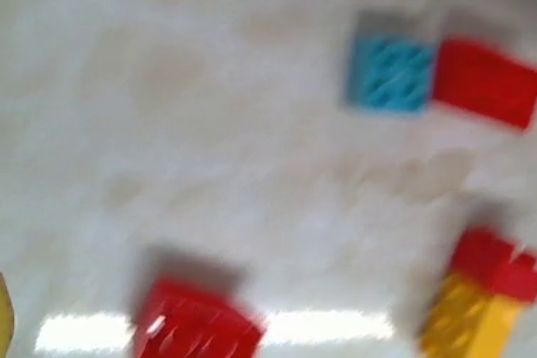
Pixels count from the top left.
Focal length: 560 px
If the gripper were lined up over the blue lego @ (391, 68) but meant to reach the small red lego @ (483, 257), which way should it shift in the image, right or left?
right

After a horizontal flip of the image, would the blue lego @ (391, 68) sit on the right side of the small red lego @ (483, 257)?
yes

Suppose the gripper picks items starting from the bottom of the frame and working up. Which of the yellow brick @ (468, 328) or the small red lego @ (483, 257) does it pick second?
the small red lego

